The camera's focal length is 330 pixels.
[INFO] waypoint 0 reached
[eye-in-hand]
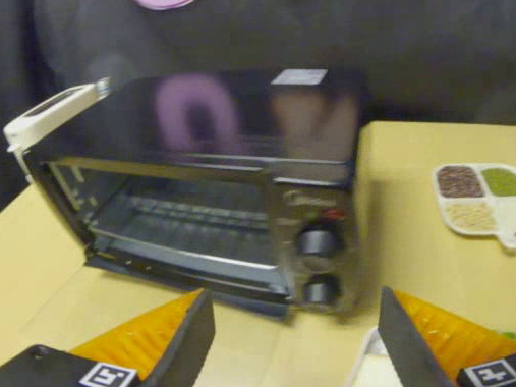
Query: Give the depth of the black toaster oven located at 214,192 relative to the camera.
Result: 40.8 centimeters
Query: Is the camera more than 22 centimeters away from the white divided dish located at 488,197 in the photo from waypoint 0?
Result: Yes
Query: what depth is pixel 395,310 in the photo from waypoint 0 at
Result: 11.9 centimeters
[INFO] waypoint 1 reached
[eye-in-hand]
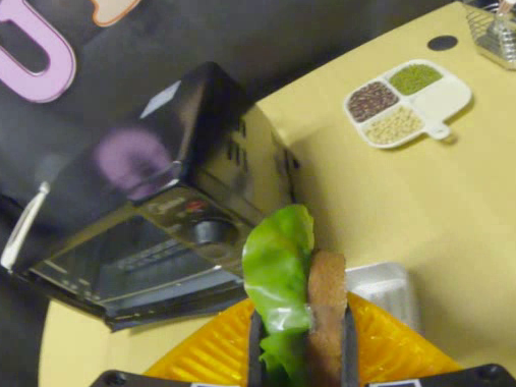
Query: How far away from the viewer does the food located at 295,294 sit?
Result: 11.5 centimeters
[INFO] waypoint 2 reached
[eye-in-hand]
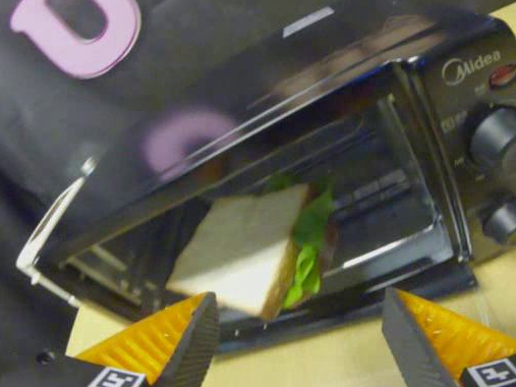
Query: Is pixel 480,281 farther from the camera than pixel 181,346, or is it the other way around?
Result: Pixel 480,281
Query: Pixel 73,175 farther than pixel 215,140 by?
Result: 66.6 centimeters
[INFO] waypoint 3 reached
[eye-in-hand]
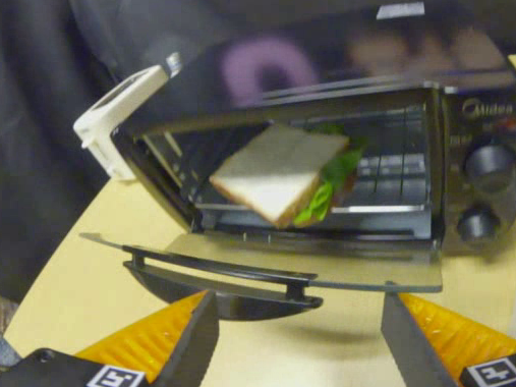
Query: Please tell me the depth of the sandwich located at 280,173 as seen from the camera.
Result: 29.0 centimeters
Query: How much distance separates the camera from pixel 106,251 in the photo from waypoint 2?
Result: 24.5 centimeters
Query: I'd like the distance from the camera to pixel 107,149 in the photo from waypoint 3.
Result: 57.1 centimeters
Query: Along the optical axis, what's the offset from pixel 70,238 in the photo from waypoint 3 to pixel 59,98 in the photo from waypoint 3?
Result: 20.8 centimeters
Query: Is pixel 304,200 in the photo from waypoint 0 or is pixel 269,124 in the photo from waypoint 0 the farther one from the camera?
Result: Pixel 269,124 in the photo from waypoint 0
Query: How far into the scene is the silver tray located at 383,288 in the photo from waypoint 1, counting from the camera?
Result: 26.4 centimeters
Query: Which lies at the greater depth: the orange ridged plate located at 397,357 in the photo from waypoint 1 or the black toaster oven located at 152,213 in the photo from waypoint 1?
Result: The black toaster oven
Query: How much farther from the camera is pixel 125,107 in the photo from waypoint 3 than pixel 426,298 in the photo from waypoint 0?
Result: 25.9 centimeters
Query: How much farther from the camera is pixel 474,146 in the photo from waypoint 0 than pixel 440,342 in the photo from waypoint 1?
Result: 25.1 centimeters
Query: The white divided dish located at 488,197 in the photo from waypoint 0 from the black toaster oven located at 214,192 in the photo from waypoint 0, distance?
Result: 35.5 centimeters
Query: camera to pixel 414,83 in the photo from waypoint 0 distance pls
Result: 56.3 centimeters
